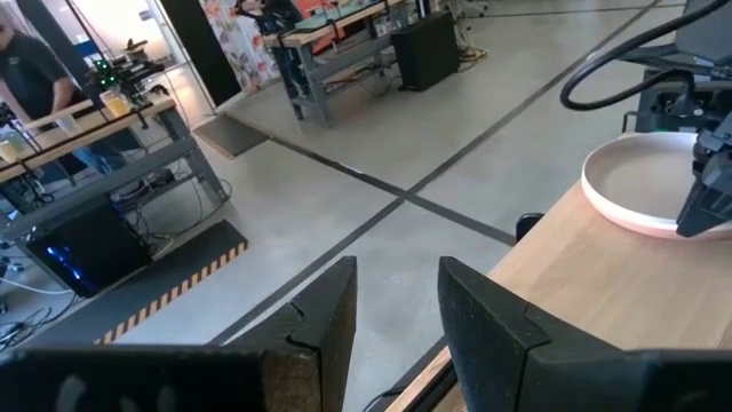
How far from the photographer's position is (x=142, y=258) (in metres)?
2.53

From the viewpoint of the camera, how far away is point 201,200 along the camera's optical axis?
119.14 inches

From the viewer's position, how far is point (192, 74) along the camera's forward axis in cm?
505.8

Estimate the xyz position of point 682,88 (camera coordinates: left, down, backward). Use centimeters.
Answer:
(-25.2, -9.7, -29.4)

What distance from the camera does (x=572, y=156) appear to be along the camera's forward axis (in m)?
2.29

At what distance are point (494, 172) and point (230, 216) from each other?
191.0 cm

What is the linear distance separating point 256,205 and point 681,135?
2635 millimetres

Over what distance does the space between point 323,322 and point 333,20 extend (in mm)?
3627

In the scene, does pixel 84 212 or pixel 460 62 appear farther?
pixel 460 62

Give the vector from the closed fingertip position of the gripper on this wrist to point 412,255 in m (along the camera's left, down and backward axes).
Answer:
(-0.221, 0.226, -1.840)

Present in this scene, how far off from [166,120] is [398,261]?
1991mm

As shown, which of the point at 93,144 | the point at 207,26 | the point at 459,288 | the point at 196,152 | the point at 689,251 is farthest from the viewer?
the point at 207,26

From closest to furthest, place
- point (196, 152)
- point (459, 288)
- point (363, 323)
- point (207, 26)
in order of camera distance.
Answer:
point (459, 288)
point (363, 323)
point (196, 152)
point (207, 26)

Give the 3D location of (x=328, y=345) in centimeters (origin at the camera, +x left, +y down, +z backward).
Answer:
(0.7, 2.3, -6.4)

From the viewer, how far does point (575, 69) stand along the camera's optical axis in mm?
3276

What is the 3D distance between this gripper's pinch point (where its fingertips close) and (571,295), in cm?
34.3

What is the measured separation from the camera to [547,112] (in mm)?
2788

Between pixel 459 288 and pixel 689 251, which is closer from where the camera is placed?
pixel 459 288

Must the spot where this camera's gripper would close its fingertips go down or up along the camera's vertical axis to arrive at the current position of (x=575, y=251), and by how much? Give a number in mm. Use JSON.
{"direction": "down", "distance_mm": 29}

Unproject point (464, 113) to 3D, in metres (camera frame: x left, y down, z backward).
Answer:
(-0.816, -0.804, -3.123)

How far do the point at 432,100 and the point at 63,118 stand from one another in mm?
2820

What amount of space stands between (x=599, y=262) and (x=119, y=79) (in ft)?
9.95

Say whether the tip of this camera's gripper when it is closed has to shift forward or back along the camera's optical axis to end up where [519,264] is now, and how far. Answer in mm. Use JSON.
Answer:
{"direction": "forward", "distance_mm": 316}

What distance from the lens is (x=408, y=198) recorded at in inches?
93.14

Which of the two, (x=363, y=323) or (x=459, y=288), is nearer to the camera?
(x=459, y=288)

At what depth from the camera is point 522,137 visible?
259.9 centimetres

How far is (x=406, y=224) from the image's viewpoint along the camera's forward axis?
7.130 feet
